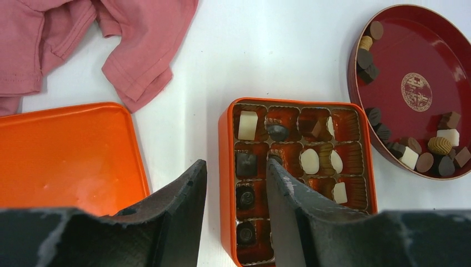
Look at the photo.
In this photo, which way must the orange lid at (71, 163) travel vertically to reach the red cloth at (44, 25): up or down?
Up
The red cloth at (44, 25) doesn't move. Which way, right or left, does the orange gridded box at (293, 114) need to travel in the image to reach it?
Left
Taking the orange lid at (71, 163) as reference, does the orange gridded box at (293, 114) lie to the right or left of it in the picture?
Right
